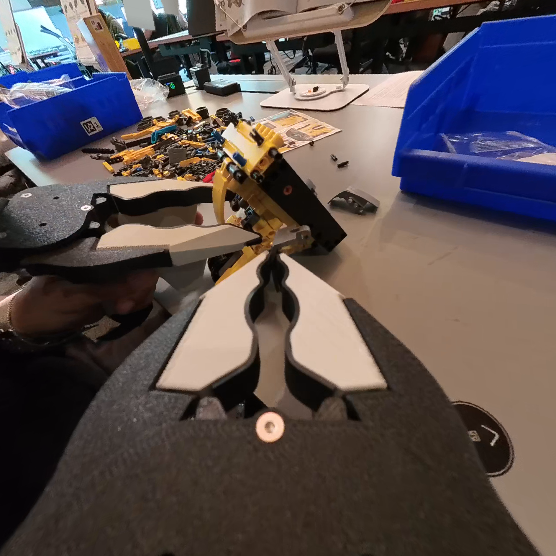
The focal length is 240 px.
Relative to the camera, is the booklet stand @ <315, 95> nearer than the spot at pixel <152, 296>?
No.
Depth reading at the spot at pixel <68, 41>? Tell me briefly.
Roughly 407.4 centimeters from the viewpoint.
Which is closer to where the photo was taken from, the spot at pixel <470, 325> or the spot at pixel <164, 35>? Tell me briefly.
Pretty sure it's the spot at pixel <470, 325>.
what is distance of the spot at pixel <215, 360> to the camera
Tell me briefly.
7.1 centimeters, roughly.
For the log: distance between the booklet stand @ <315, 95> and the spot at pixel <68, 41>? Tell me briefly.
Estimated: 627.9 centimeters.
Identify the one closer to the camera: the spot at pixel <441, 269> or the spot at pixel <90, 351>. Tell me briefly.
The spot at pixel <441, 269> sits closer.
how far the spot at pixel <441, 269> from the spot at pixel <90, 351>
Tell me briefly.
roughly 42.8 centimeters
